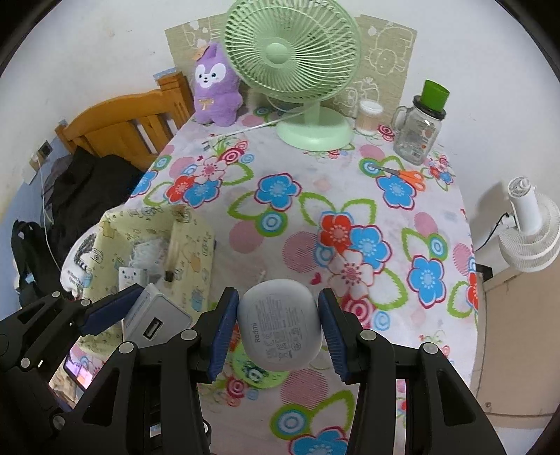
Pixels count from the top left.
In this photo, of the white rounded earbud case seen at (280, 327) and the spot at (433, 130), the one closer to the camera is the white rounded earbud case seen at (280, 327).
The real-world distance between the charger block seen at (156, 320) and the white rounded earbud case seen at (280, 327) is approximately 6.6 cm.
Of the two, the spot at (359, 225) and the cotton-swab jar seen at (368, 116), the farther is the cotton-swab jar seen at (368, 116).
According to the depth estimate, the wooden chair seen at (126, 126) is 57.9 cm from the camera.
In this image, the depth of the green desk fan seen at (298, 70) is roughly 23.0 cm.
